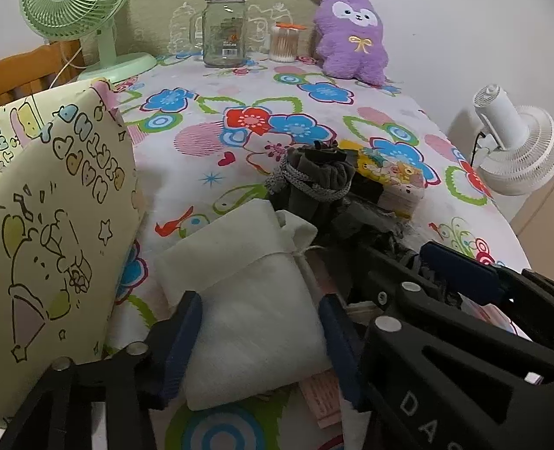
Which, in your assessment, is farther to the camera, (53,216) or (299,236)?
(299,236)

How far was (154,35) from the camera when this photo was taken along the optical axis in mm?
442

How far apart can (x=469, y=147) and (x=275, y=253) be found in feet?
2.898

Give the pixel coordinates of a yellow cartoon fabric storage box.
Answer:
[20,238]

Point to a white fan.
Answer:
(517, 142)

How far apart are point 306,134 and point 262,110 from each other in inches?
2.71

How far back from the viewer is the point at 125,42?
438 millimetres

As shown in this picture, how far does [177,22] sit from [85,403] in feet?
2.100

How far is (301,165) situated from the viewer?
13.4cm

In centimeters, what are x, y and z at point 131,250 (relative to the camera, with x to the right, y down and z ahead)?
(-9.1, 1.6, 15.0)

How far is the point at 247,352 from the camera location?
0.318ft

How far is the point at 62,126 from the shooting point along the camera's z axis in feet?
0.233

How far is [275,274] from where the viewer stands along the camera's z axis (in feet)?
0.367

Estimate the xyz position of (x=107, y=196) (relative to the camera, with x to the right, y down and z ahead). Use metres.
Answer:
(-0.081, -0.014, 0.109)

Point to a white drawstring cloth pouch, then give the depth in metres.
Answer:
(251, 312), 0.105 metres

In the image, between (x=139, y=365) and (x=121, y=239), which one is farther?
(x=121, y=239)

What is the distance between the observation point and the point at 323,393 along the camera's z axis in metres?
0.104

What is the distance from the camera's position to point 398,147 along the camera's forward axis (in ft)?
0.876

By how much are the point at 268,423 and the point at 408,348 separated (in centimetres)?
8.3

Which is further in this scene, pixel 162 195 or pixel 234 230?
pixel 162 195
